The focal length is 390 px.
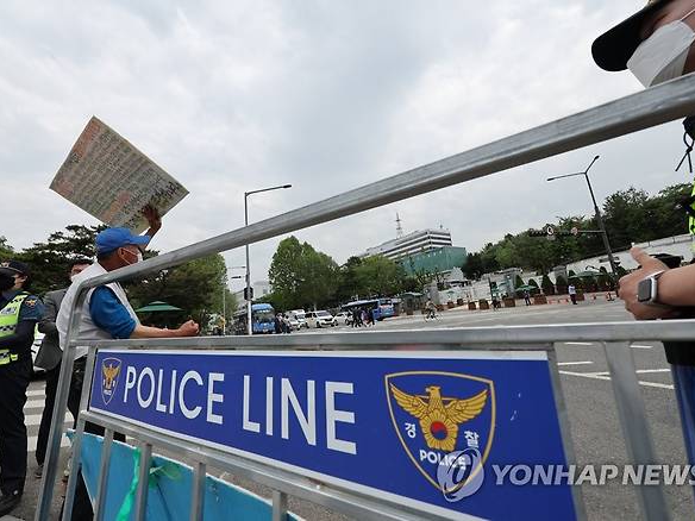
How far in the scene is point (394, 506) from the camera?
77 centimetres

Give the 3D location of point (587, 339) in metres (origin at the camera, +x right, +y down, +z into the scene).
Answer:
(0.37, 0.12, 0.62)

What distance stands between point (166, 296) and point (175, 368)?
27.1 meters

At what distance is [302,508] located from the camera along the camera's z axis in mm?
2659

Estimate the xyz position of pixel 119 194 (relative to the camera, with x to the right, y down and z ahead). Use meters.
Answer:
(-1.47, -0.42, 2.46)

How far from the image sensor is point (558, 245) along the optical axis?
41.0 meters

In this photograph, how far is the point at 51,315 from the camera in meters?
3.39

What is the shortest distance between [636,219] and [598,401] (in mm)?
32222

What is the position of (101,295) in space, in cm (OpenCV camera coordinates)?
(-121, 17, 188)

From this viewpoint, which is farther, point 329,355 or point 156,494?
point 156,494

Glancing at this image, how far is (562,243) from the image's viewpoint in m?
40.5

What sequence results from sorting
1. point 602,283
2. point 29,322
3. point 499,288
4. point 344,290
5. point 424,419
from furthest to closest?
point 344,290 > point 499,288 > point 602,283 > point 29,322 > point 424,419

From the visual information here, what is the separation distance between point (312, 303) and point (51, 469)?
6116cm

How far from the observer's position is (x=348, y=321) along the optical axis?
3838 centimetres

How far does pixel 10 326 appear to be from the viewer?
2.89m

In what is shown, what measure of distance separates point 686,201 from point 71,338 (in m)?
2.41

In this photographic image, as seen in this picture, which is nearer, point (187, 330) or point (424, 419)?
point (424, 419)

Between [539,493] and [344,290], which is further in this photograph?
[344,290]

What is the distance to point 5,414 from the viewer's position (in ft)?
9.07

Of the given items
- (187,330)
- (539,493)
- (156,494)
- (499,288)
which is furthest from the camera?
(499,288)

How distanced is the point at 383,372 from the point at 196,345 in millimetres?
744

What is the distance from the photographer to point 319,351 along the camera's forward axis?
3.13 ft

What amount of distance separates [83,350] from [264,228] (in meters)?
1.55
